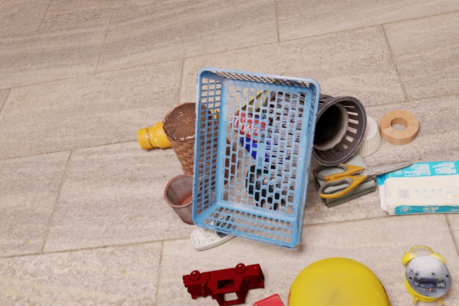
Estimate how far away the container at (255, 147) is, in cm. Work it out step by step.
Endpoints: (257, 73), (257, 241)
Actual size ≈ 36.6 cm
Apparent size = 241 - 73 = 168 px
Focal length ≈ 390 px
Distance from the camera = focal length × actual size / apparent size = 390 × 36.6 / 168 = 85.0 cm
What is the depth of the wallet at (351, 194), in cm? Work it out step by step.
Endpoints: (315, 186), (366, 167)
Actual size ≈ 13.3 cm
Apparent size = √((366 - 315)² + (186 - 167)²) = 54 px
Distance from the camera = focal length × actual size / apparent size = 390 × 13.3 / 54 = 96.1 cm
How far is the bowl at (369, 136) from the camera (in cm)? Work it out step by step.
Endpoints: (367, 115), (352, 156)
Actual size ≈ 11.1 cm
Apparent size = √((367 - 352)² + (156 - 115)²) = 44 px
Distance from the camera = focal length × actual size / apparent size = 390 × 11.1 / 44 = 98.4 cm
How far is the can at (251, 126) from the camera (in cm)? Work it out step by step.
Endpoints: (235, 113), (265, 131)
Actual size ≈ 8.6 cm
Apparent size = √((265 - 235)² + (131 - 113)²) = 35 px
Distance from the camera = focal length × actual size / apparent size = 390 × 8.6 / 35 = 95.8 cm
